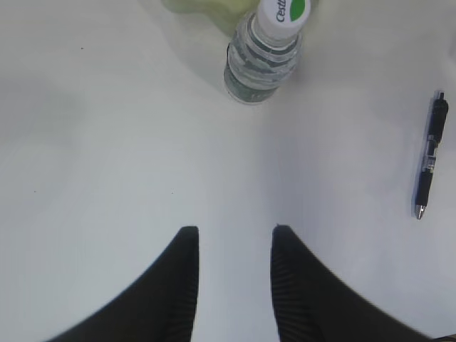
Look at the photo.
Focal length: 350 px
claw tip to the bottle seen at (x=263, y=53) distance:
18.4 cm.
distance from fingertips to the pen seen at (x=439, y=113):
38.1 cm.
